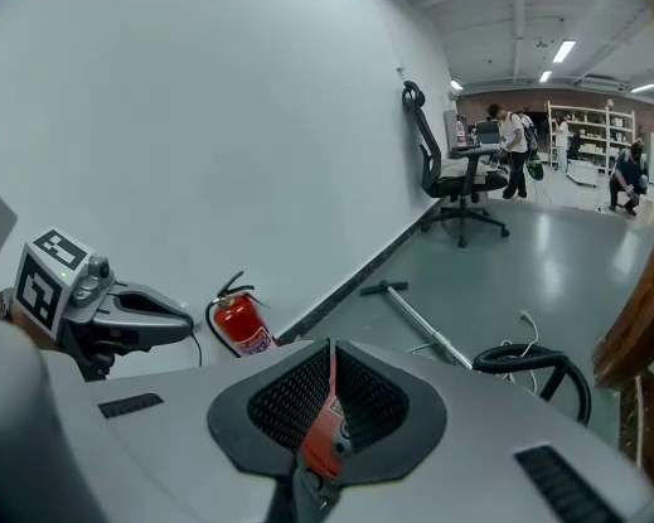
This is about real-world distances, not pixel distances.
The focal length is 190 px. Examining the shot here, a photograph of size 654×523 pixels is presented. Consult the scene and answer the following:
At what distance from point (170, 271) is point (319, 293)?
0.629m

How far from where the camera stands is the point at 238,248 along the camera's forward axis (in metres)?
0.629

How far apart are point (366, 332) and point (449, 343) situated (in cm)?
35.2

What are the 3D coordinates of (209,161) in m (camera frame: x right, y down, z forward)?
(-0.368, -0.303, 0.494)

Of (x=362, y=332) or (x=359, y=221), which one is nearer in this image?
(x=362, y=332)

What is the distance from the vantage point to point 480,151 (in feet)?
2.613

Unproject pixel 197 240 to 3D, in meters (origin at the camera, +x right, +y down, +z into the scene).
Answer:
(-0.408, -0.062, 0.533)

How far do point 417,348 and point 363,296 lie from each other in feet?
1.332

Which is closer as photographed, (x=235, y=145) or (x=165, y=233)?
(x=165, y=233)

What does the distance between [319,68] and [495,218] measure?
1.751m

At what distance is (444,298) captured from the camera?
0.856 meters

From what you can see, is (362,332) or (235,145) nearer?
(235,145)

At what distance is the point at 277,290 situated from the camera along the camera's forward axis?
2.532 feet

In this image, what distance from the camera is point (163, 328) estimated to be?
0.155 metres

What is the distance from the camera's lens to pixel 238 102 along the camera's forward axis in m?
0.483

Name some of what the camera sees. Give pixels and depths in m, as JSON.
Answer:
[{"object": "distant office chair", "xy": [447, 168], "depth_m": 1.040}]

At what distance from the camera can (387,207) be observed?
115.5 centimetres

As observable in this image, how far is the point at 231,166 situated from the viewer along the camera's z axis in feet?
1.774
